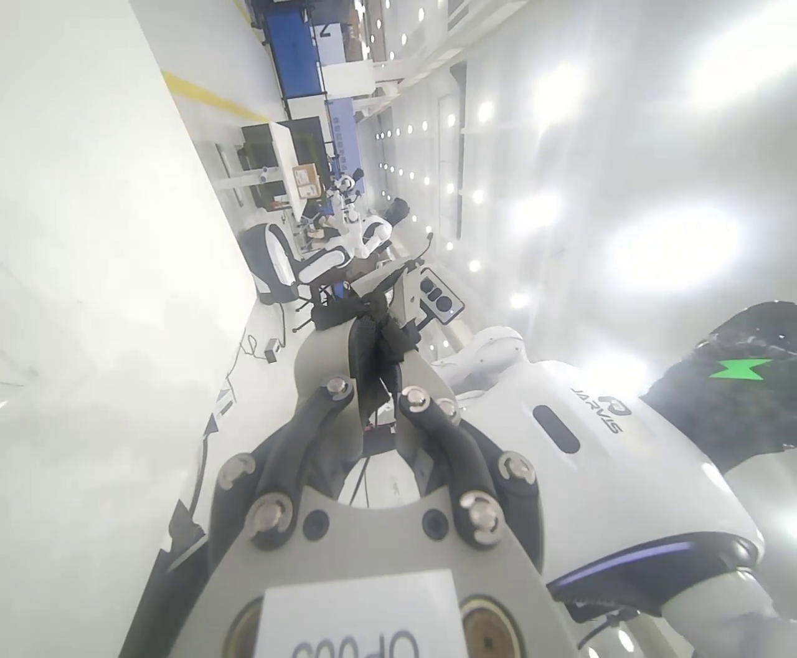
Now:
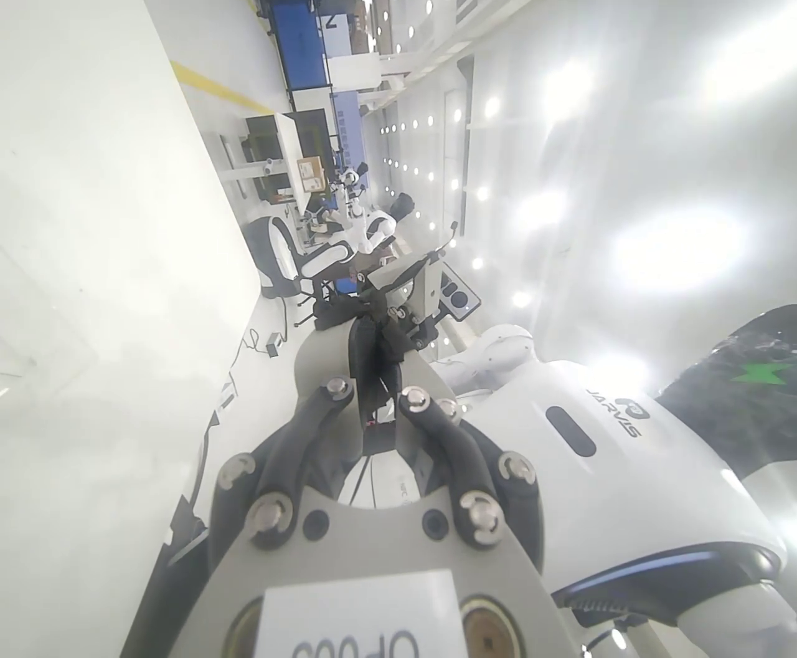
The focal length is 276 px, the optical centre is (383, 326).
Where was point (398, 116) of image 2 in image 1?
[392, 121]
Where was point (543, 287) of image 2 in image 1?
[540, 288]
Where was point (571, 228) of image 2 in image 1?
[566, 230]
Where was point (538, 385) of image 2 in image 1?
[527, 385]
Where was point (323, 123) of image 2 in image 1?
[318, 130]
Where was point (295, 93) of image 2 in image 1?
[290, 102]
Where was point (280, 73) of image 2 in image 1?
[275, 82]
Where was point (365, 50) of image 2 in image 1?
[359, 57]
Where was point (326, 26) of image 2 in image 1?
[320, 35]
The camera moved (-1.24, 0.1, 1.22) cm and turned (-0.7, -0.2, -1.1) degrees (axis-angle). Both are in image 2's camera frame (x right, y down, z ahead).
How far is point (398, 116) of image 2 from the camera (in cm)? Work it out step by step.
In image 1: (392, 121)
Lens distortion: small
With the camera's turn undone = (392, 121) rotated by (0.7, 0.2, 1.1) degrees = (397, 116)
Disparity in x = 397 − 398 = -1 px, too small to triangulate
Estimated depth ≈ 639.1 cm
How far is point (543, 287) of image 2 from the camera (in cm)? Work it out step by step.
In image 1: (540, 288)
Lens distortion: small
With the camera's turn undone = (540, 288) rotated by (0.7, 0.2, 1.1) degrees = (542, 288)
Disparity in x = 542 − 543 = -1 px, too small to triangulate
Estimated depth ≈ 425.9 cm
